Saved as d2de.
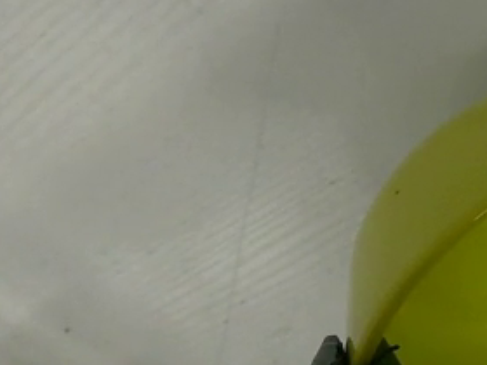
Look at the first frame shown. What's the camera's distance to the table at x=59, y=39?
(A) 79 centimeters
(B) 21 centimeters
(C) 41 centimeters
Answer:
B
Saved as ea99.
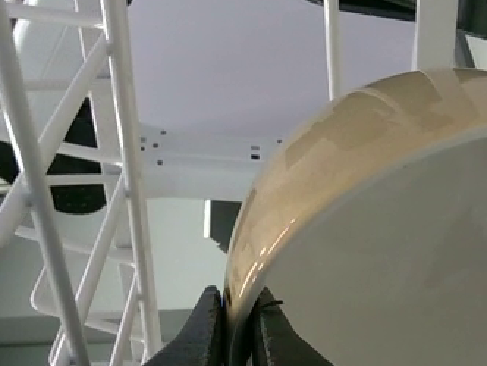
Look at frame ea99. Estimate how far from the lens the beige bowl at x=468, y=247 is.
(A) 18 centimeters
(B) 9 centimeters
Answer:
A
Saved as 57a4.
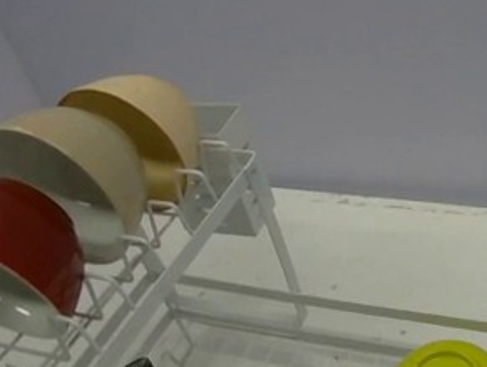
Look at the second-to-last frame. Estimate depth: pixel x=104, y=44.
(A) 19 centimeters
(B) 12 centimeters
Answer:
B
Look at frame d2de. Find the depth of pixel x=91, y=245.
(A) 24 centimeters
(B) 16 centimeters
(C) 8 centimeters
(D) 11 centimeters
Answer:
A
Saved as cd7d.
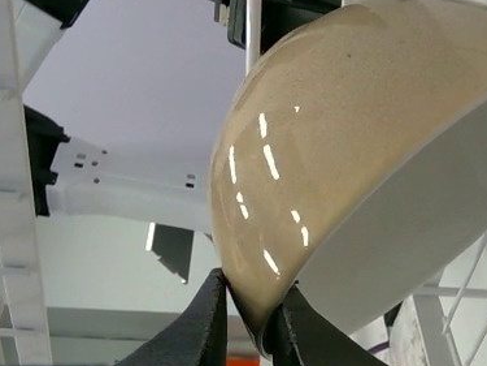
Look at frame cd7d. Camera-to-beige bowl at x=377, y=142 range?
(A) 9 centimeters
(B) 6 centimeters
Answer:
A
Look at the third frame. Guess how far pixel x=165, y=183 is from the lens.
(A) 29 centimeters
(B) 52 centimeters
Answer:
B
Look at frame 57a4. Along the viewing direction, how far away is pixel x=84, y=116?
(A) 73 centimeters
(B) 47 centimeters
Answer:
B
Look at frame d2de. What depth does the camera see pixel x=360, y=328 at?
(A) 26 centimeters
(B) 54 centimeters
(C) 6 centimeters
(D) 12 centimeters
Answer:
D
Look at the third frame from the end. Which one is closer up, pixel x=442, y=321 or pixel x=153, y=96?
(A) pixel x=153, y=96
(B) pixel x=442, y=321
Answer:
B
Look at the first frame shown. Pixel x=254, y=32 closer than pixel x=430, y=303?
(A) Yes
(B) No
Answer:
B
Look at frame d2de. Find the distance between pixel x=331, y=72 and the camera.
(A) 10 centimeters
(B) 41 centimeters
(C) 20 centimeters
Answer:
C
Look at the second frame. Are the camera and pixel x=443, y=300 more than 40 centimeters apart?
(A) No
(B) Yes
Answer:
A
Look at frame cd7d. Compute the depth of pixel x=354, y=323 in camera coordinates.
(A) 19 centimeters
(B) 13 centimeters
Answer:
A
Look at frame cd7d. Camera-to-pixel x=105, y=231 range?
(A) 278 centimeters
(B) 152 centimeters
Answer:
A
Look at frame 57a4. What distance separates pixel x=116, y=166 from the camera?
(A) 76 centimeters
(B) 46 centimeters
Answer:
B
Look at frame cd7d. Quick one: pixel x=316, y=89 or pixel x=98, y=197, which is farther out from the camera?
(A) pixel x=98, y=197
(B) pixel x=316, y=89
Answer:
A
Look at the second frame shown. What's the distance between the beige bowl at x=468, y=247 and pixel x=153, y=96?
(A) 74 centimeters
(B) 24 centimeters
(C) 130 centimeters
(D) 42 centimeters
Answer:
A
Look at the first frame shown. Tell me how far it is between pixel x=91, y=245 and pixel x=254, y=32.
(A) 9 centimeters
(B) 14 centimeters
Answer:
A
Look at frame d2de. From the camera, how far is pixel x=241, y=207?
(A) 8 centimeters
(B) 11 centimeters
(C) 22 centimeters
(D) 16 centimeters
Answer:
C
